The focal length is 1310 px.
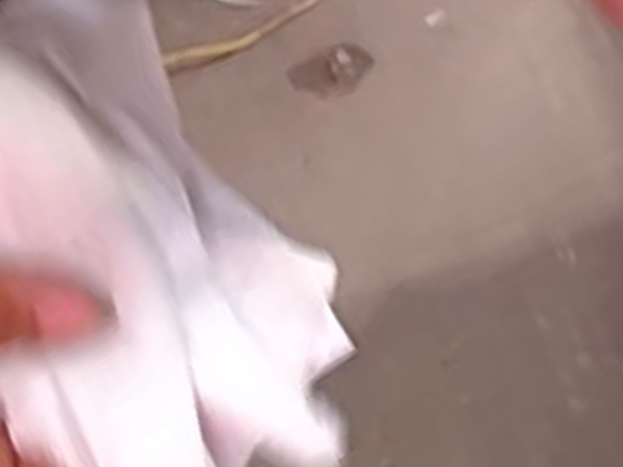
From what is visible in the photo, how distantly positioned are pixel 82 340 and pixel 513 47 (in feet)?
3.331

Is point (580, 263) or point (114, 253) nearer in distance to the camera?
point (114, 253)

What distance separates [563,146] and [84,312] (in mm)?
1000

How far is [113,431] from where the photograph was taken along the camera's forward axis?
29.7 centimetres

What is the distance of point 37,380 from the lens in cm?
30.5

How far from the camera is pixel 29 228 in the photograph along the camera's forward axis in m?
0.299

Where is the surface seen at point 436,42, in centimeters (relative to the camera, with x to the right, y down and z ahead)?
(11.8, -18.2, 125.3)

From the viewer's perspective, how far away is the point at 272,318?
1.091 ft

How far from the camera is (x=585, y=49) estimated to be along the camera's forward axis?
1271 mm

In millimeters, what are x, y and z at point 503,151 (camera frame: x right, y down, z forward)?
(179, -77, 1243)

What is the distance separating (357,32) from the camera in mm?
1243

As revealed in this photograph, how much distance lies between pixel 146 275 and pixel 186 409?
0.033m

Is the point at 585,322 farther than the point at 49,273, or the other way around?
the point at 585,322

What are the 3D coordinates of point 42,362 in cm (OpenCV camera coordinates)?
(-6.3, 3.0, 30.4)

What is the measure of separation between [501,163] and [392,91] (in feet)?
0.400

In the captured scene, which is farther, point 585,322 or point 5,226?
point 585,322

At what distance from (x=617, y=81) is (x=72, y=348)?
104.6 centimetres

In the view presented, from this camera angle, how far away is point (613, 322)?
1.209m

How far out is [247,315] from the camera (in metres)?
0.330

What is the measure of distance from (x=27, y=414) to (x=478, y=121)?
97.6 cm

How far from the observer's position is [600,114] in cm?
125.9
